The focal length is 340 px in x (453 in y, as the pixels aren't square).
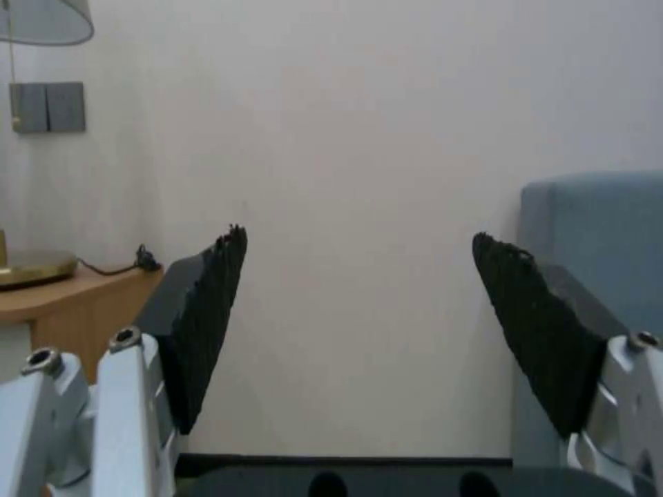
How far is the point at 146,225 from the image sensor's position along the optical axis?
2.824 ft

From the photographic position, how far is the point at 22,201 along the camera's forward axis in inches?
33.85

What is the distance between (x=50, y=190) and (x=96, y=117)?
0.611ft

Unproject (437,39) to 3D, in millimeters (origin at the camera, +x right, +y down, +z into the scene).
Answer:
(257, -386, 823)

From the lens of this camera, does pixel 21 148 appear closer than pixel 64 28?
No

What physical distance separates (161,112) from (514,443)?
3.539ft

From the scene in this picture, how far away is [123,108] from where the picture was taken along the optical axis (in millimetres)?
849

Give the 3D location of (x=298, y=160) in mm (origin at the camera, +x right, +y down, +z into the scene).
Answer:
(-85, -167, 848)

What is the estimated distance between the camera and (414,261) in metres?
0.85

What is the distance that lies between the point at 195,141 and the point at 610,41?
102.8 cm

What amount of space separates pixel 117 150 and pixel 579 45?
115.6 cm

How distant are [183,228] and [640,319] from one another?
1.01m

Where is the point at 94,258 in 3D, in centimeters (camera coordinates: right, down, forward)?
(-61.3, 1.8, 86.5)

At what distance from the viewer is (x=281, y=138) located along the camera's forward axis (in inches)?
33.31

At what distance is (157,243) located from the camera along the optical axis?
86.2 cm

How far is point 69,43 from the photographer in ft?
2.16

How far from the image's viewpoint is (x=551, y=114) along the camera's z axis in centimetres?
82.0

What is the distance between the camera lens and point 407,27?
824 mm

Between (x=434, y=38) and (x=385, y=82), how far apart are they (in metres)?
0.14

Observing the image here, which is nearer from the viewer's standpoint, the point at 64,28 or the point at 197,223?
the point at 64,28
